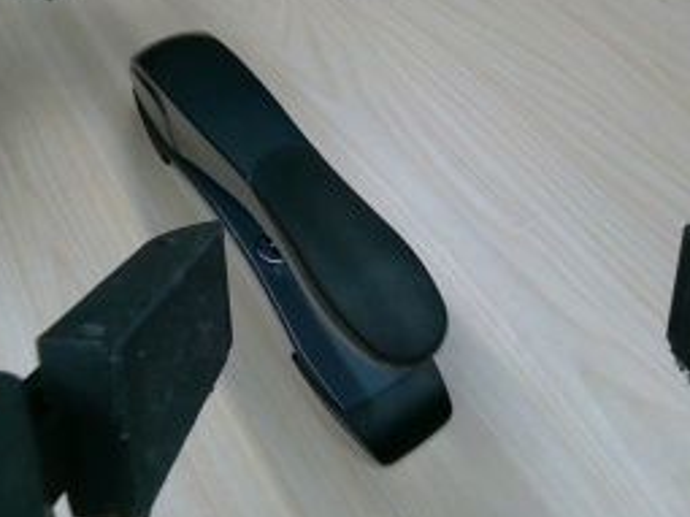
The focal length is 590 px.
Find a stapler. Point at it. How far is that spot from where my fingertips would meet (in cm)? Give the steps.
Where the fingertips would meet: pixel (446, 253), depth ≈ 11.2 cm
Stapler: pixel (350, 288), depth ≈ 18.0 cm
Ahead = object depth − fingertip depth = 18.0 − 11.2 = 6.8 cm
Right of the fingertips ≈ -2.4 cm
Down from the fingertips ≈ 1.5 cm
Total distance = √(ahead² + right² + down²) = √(6.8² + (-2.4)² + 1.5²) = 7.4 cm
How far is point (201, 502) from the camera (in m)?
0.233
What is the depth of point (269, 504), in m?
0.234
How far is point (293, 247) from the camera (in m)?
0.193
